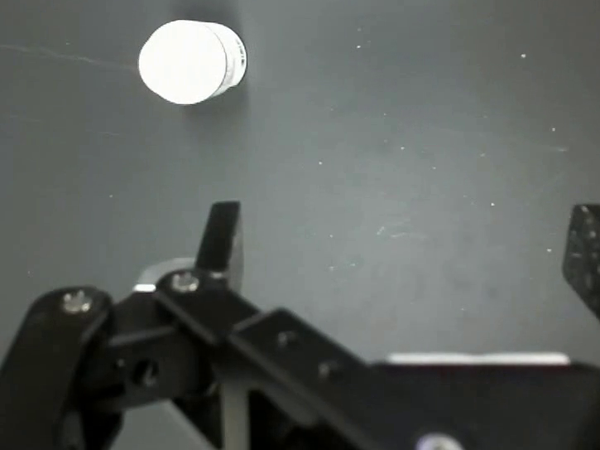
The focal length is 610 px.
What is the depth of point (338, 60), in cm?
47.6
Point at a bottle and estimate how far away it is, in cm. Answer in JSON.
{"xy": [184, 61], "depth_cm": 40.8}
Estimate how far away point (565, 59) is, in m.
0.45
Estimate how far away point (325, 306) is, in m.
0.51
